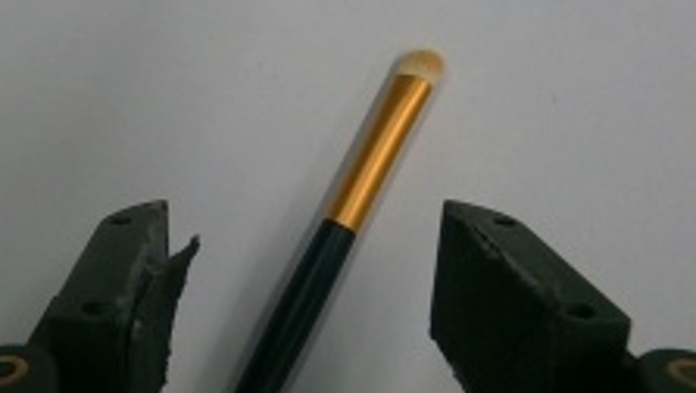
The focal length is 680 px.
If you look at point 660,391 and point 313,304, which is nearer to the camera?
point 660,391

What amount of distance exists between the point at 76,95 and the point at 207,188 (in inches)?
1.40

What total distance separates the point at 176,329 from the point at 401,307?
4.6cm

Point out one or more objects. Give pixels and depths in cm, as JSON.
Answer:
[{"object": "small brush", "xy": [294, 319], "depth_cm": 13.4}]

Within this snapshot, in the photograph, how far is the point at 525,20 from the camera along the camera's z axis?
16.2 centimetres

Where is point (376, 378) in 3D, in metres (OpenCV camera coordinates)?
(0.005, 0.037, 0.139)

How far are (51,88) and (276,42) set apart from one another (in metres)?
0.051

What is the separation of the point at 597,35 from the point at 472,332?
0.321 feet

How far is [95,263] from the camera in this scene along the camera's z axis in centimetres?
8.0

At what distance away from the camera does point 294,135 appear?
0.483 feet

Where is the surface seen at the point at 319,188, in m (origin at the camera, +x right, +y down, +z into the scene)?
(-0.006, -0.002, 0.146)

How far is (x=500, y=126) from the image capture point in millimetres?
155

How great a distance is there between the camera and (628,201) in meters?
0.156

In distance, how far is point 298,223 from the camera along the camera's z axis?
0.143 metres

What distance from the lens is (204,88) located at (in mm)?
146

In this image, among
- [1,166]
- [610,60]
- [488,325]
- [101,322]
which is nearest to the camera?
[101,322]

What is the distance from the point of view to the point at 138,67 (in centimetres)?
14.5

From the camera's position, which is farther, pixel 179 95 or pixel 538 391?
pixel 179 95
